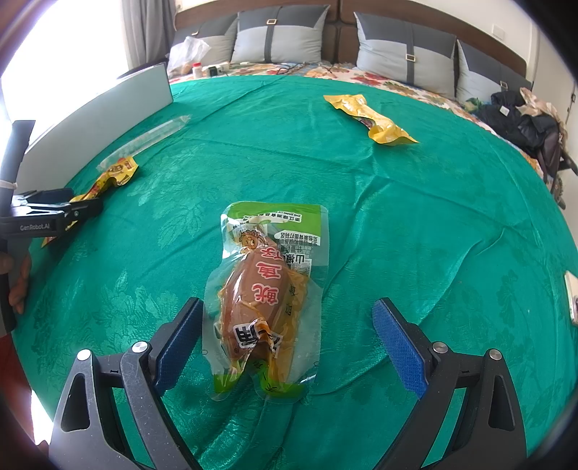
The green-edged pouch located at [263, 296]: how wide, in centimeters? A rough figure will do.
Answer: Approx. 6 cm.
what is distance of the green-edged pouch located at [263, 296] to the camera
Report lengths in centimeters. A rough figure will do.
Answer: Approx. 10 cm.
